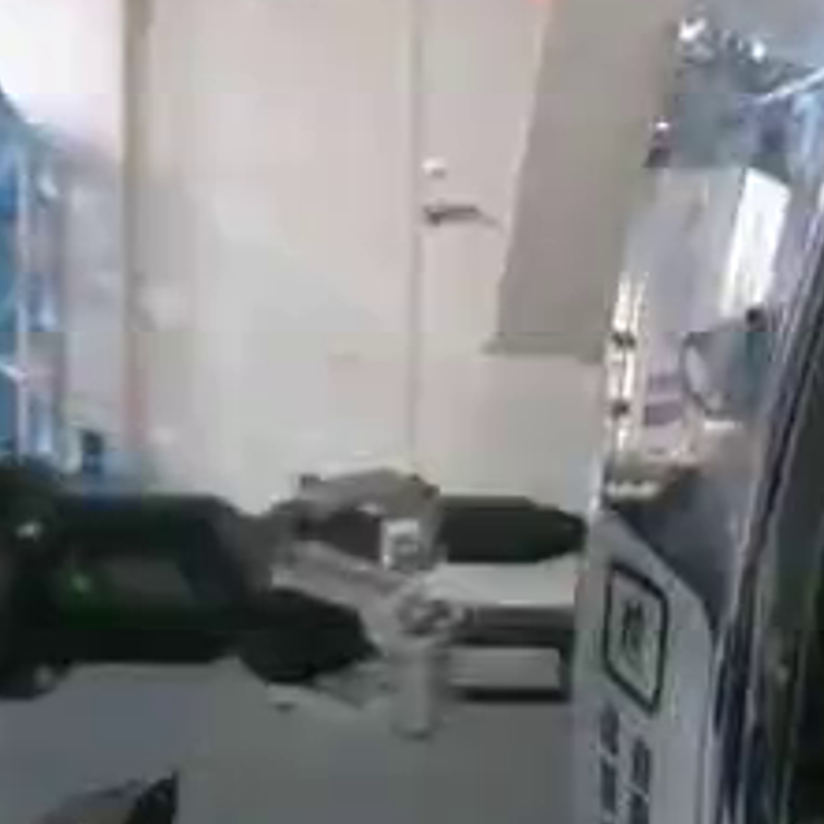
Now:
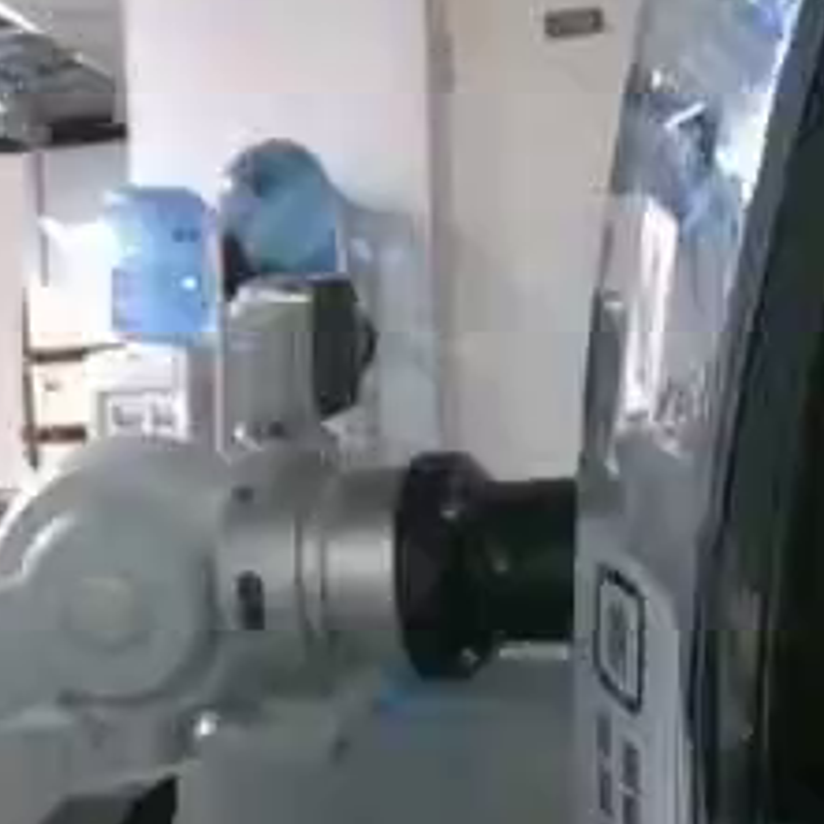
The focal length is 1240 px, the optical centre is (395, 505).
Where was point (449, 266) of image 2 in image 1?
[141, 212]
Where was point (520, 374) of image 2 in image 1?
[212, 329]
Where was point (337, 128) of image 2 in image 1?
[20, 57]
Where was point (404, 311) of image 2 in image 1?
[92, 255]
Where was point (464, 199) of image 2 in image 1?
[163, 142]
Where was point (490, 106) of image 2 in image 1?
[189, 48]
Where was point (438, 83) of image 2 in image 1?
[135, 18]
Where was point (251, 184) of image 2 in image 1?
out of view
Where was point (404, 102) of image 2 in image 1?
[98, 34]
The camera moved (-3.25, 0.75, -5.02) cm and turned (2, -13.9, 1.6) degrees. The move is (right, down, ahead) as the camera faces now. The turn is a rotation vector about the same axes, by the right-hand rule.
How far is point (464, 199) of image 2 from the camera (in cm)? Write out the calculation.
Match in image 1: (163, 142)
Lens distortion: small
Without the rotation = (163, 142) rotated by (-2, 13.9, -1.6) degrees = (458, 196)
Parallax in x = 458 - 464 = -6 px, too small to triangulate
Estimated depth: about 329.3 cm
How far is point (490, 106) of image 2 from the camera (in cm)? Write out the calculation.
Match in image 1: (189, 48)
Lens distortion: small
Without the rotation = (189, 48) rotated by (-2, 13.9, -1.6) degrees = (481, 103)
Parallax in x = 481 - 490 = -9 px, too small to triangulate
Estimated depth: about 325.3 cm
